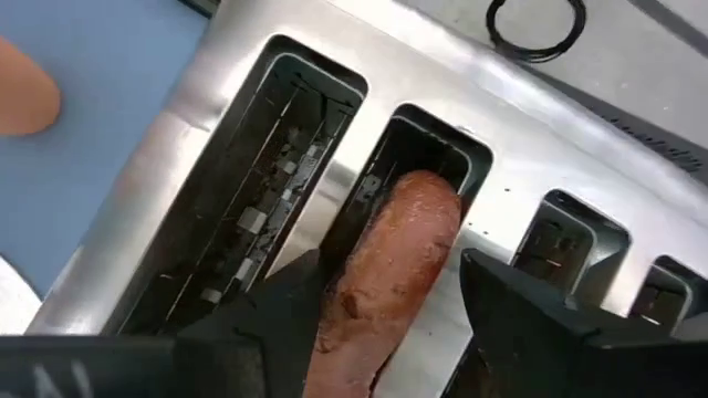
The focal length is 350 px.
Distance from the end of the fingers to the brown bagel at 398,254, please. 0.4 cm.
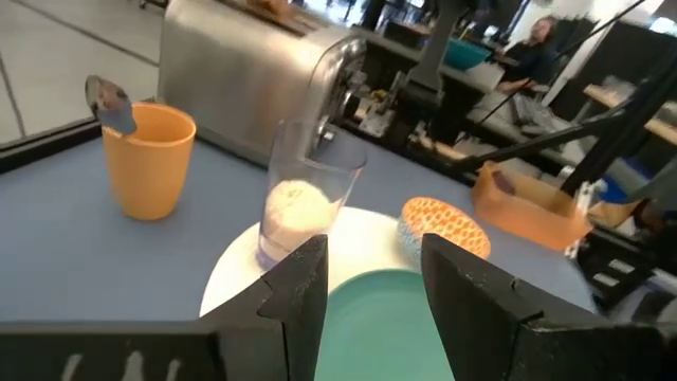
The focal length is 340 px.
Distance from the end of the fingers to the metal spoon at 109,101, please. 25.5 cm.
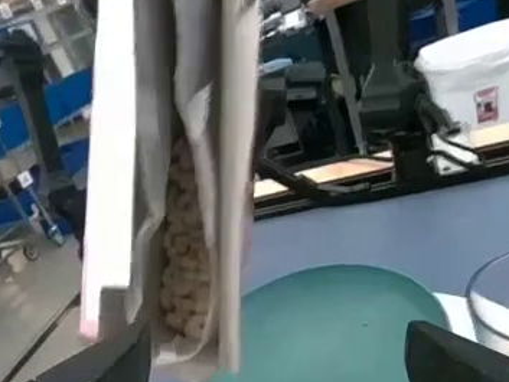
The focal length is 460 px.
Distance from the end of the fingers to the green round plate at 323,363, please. 36.3 cm.
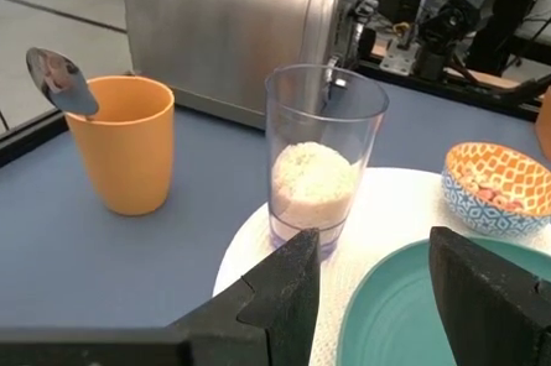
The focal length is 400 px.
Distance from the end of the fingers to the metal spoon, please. 24.0 cm.
